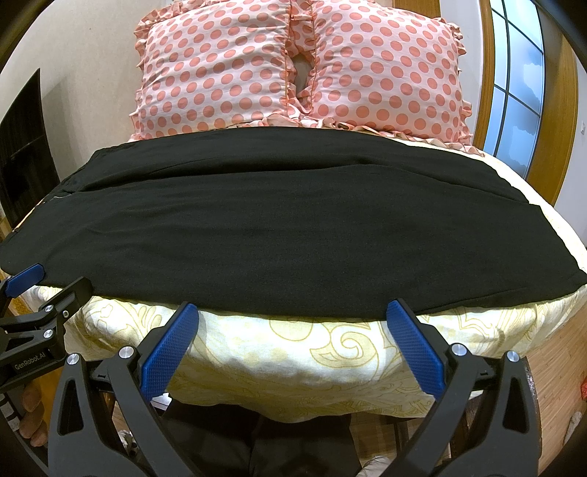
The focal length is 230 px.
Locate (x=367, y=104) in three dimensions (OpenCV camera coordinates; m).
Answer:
(0.157, -0.282, 0.396)

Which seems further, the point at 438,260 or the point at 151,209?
the point at 151,209

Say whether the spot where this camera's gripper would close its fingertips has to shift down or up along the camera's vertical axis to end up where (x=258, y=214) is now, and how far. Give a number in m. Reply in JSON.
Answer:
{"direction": "up", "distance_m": 0.055}

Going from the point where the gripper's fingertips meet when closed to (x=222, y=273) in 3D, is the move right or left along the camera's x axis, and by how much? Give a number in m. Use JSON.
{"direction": "left", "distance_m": 0.043}

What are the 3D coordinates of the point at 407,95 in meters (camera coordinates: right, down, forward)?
(0.244, -0.301, 0.363)

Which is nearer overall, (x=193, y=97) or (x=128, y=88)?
(x=193, y=97)

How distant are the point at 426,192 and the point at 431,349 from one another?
182 millimetres

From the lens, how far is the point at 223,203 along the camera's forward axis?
0.624 feet

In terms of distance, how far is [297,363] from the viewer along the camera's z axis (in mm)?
94

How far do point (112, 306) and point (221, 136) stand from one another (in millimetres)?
293

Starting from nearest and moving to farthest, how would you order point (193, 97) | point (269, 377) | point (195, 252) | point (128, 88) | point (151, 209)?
point (269, 377) < point (195, 252) < point (151, 209) < point (193, 97) < point (128, 88)

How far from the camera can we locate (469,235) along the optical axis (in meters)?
0.15

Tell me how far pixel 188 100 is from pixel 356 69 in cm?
38.3

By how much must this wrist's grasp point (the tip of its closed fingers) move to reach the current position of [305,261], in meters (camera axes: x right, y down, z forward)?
(0.006, -0.023, 0.008)

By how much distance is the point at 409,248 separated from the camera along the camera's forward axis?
0.14 meters

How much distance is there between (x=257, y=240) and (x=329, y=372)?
0.10 meters

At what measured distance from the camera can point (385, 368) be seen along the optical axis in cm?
9.1

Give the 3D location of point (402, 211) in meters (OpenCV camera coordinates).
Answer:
(0.092, -0.022, 0.173)

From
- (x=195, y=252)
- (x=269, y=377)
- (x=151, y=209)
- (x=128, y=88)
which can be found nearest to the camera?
(x=269, y=377)

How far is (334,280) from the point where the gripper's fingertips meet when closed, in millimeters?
26

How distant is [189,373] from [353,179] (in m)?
0.21

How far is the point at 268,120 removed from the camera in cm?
42.6

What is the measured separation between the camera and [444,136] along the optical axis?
0.40 m

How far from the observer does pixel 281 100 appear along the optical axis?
43.9 centimetres

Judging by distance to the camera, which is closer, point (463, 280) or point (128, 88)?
point (463, 280)

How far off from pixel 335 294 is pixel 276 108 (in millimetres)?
456

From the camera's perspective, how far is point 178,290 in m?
0.12
